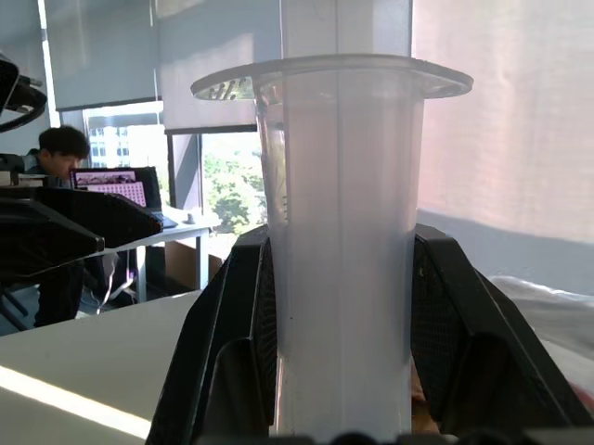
I'd like to know the distance between the barrel at pixel (343, 233) and the point at (574, 196). Reply in plain English.
Answer: The real-world distance between the barrel at pixel (343, 233) and the point at (574, 196) is approximately 68.5cm.
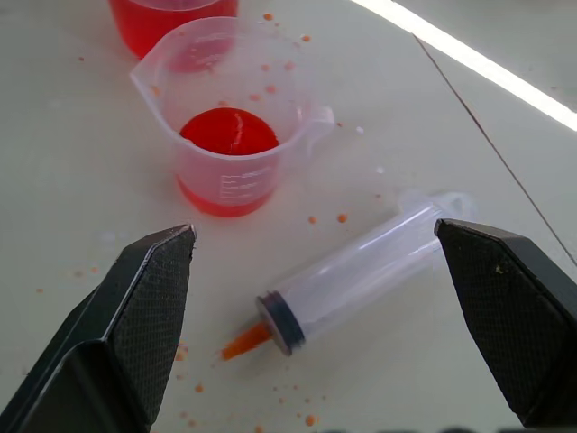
I'd like to know the distance between the syringe at pixel (360, 275) and the point at (117, 273). Reply in plain English.
Answer: The real-world distance between the syringe at pixel (360, 275) and the point at (117, 273) is approximately 17.8cm.
